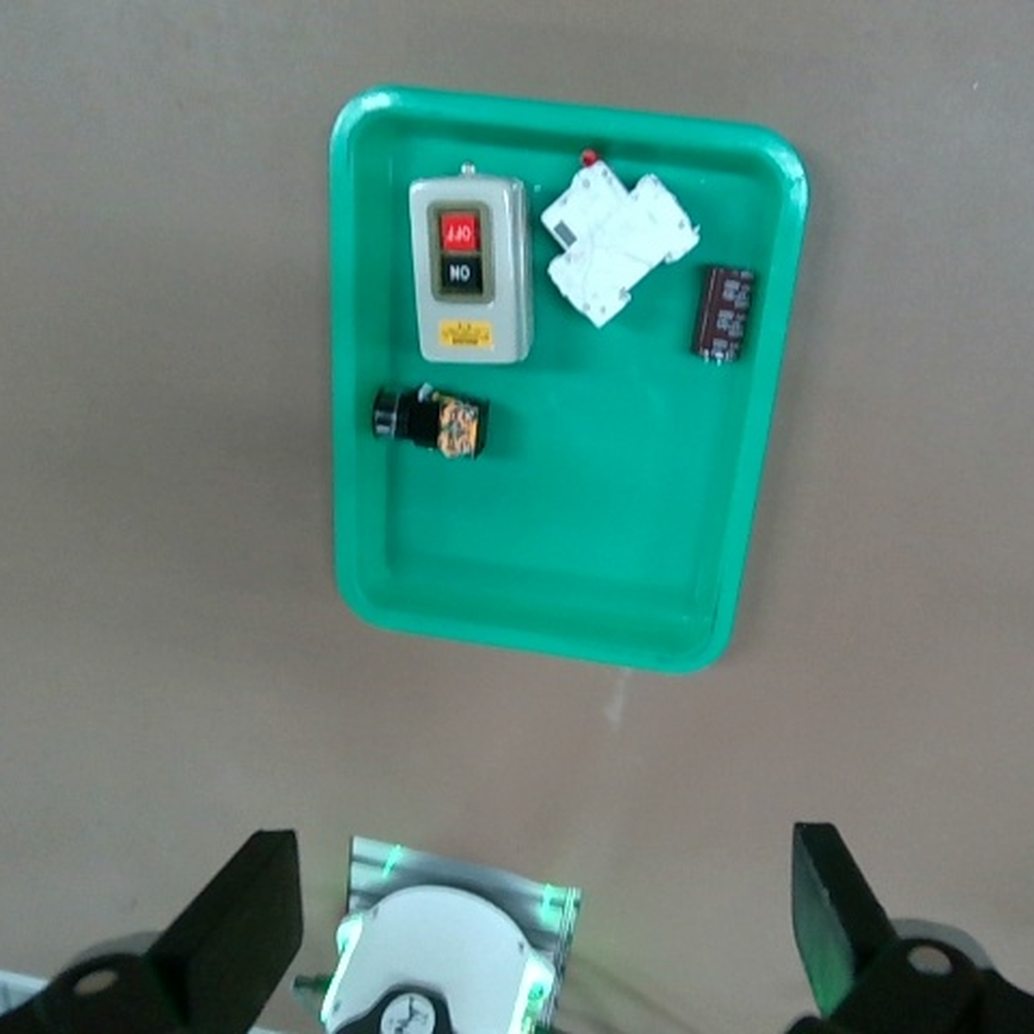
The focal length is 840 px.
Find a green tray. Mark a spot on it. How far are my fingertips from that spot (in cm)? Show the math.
Where the fingertips would meet: at (550, 842), depth ≈ 16.4 cm
Green tray: at (589, 539), depth ≈ 55.2 cm
Forward = object depth − fingertip depth = 55.2 − 16.4 = 38.8 cm
Right of the fingertips ≈ 0.1 cm
Down from the fingertips ≈ -5.3 cm
Distance = √(forward² + right² + down²) = √(38.8² + 0.1² + (-5.3)²) = 39.2 cm
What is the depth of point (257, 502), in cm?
57.3
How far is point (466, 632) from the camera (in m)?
0.566
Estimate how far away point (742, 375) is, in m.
0.490
